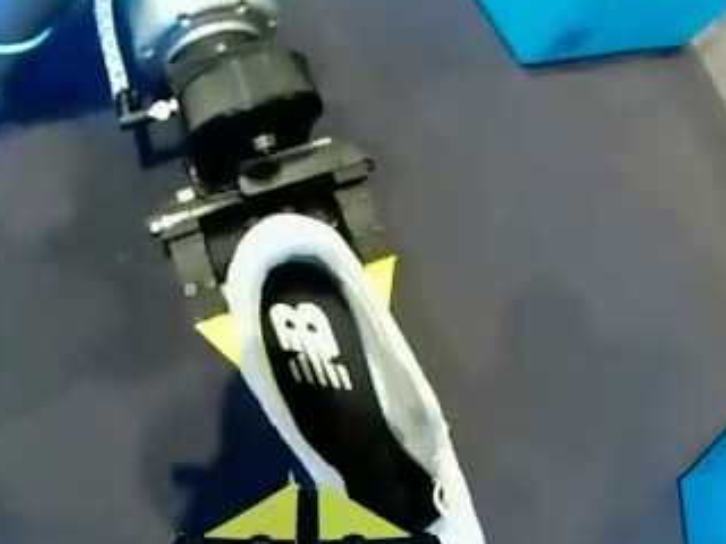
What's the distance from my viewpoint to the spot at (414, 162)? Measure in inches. 13.7in
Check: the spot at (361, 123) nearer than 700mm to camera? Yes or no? Yes
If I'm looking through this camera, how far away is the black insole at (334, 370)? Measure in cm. 27.0cm
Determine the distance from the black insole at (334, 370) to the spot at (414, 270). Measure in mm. 99mm
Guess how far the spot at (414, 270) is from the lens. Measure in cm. 33.2cm
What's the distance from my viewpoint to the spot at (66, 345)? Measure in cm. 27.4cm
